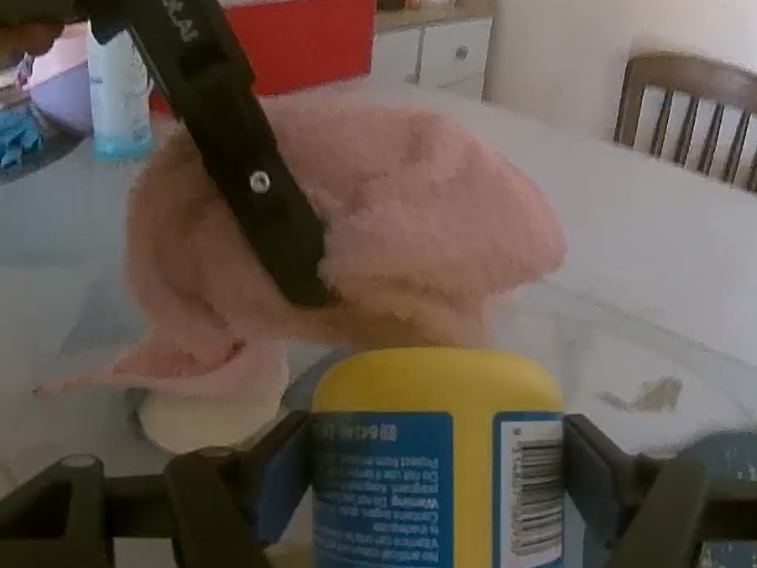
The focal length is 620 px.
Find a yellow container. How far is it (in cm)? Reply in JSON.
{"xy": [437, 447], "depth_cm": 11.1}
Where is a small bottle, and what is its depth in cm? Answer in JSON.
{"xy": [120, 83], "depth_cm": 43.4}
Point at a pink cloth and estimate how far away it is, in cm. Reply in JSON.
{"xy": [437, 227], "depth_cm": 16.4}
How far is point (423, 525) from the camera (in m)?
0.108
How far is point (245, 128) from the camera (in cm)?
13.4
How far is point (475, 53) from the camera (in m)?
1.228
